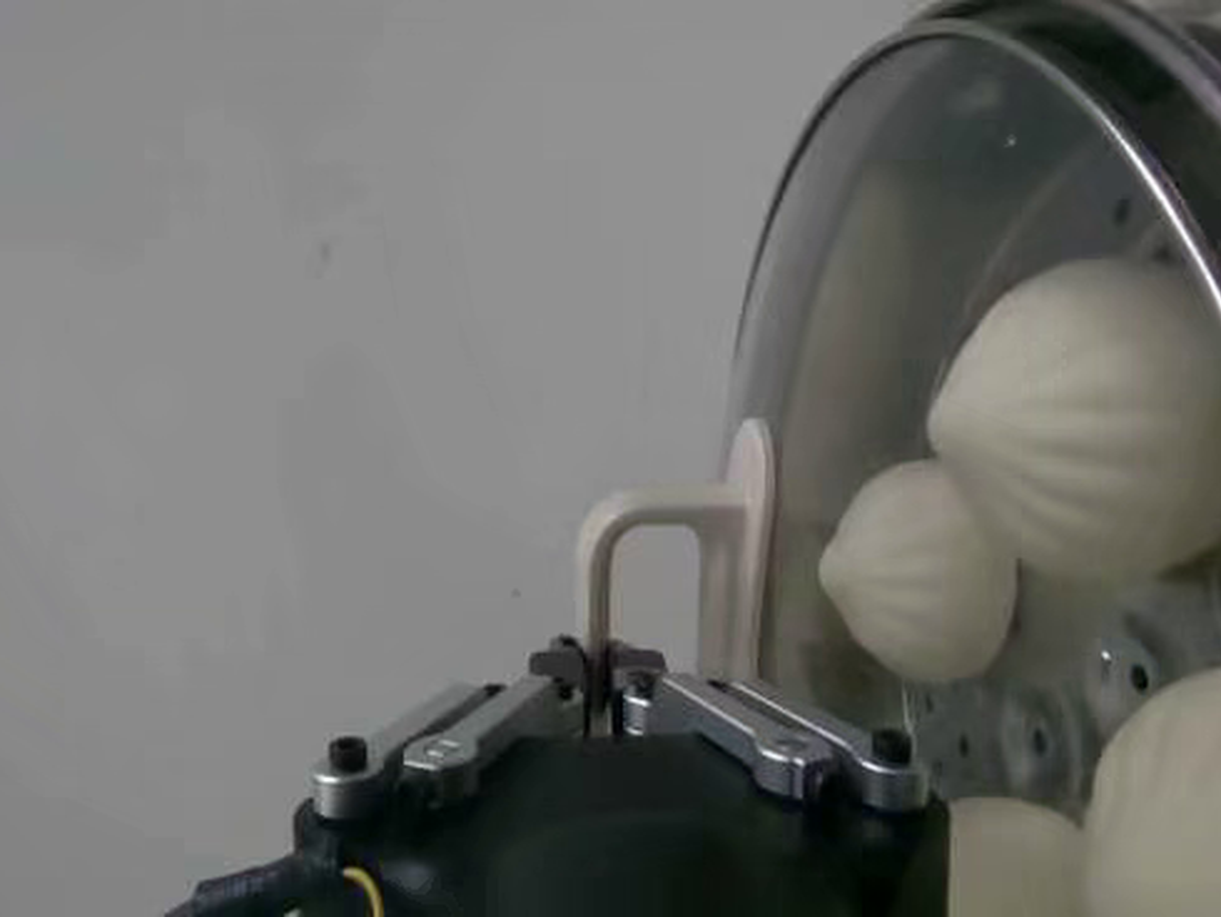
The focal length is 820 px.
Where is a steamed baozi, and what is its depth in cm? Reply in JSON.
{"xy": [918, 576], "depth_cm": 25.8}
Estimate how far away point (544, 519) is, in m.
0.556
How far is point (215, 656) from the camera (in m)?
0.563
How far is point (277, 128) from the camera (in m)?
0.537
